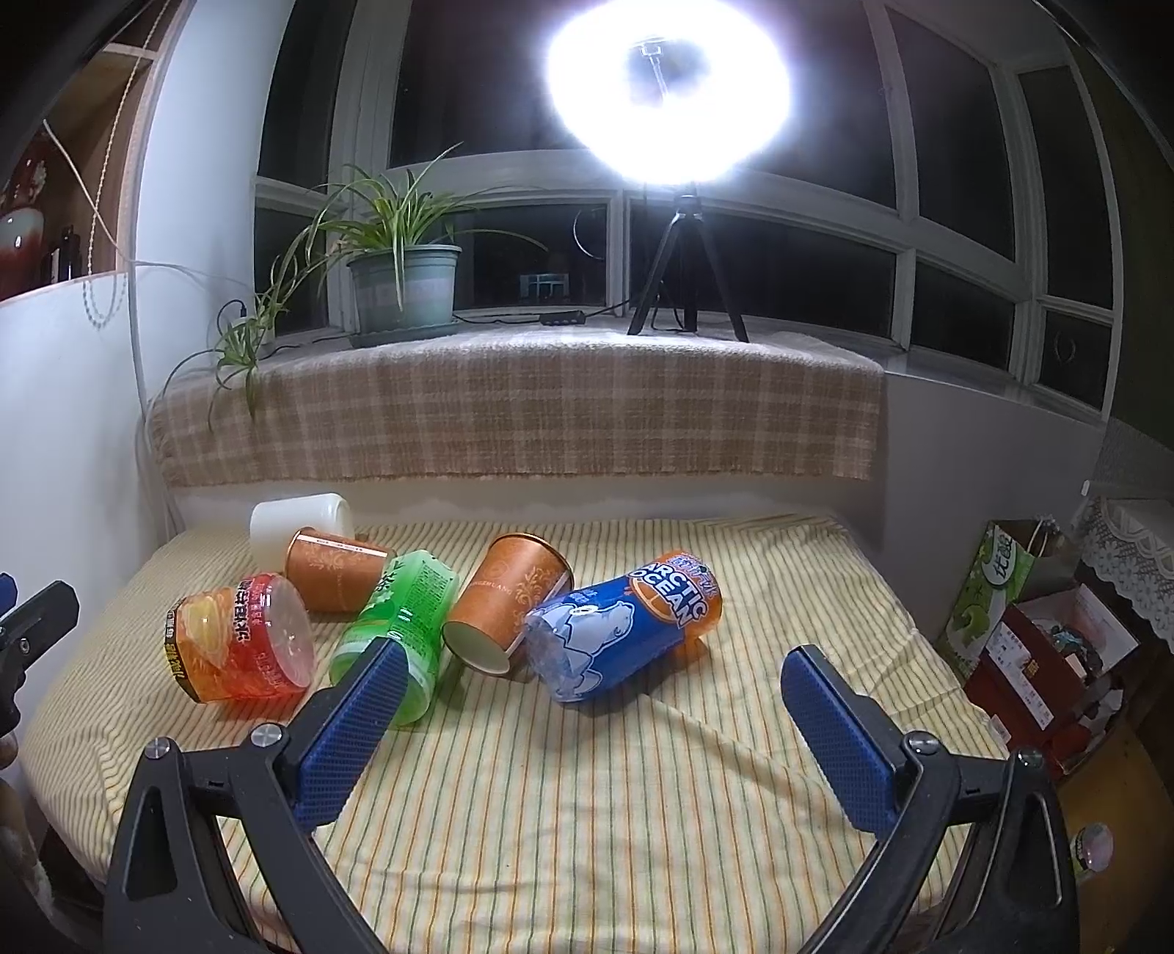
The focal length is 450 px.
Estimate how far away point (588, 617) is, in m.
0.25
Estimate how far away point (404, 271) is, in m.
0.44
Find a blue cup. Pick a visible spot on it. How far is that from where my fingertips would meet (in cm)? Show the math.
Where the fingertips would meet: at (594, 633), depth ≈ 12.9 cm
Blue cup: at (628, 624), depth ≈ 25.9 cm
Ahead = object depth - fingertip depth = 25.9 - 12.9 = 13.0 cm
Right of the fingertips ≈ 2.1 cm
Down from the fingertips ≈ 3.2 cm
Total distance = sqrt(ahead^2 + right^2 + down^2) = sqrt(13.0^2 + 2.1^2 + 3.2^2) = 13.6 cm
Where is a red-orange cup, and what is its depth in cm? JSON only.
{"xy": [239, 637], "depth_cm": 20.5}
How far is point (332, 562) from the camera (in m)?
0.31
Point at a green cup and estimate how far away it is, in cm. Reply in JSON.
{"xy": [400, 624], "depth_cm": 24.8}
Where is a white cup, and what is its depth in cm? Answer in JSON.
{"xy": [301, 517], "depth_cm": 36.0}
